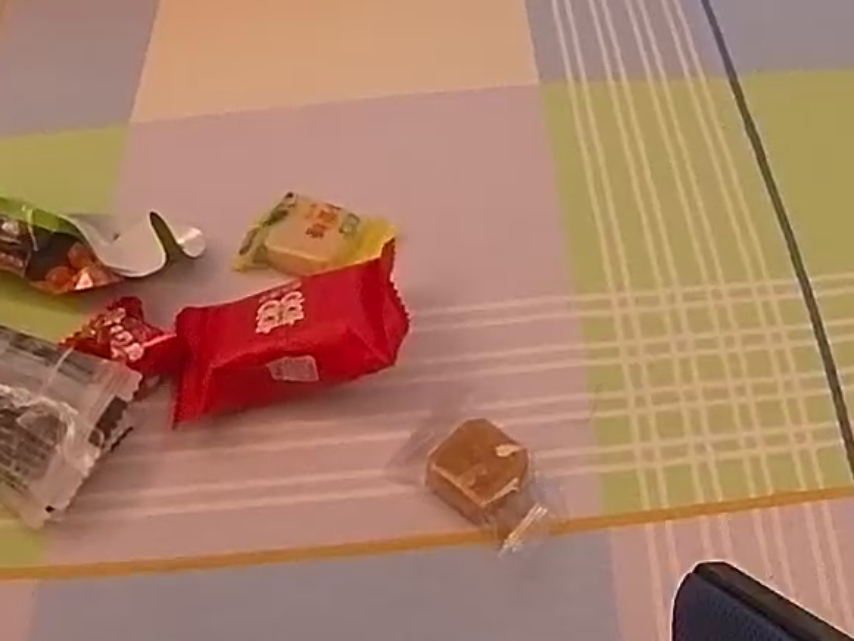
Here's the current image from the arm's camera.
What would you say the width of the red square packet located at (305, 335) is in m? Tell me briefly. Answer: The width of the red square packet located at (305, 335) is 0.030 metres.
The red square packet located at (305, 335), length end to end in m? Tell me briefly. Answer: At its longest, the red square packet located at (305, 335) measures roughly 0.061 metres.
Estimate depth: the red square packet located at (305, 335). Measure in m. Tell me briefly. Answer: The depth of the red square packet located at (305, 335) is 0.285 metres.
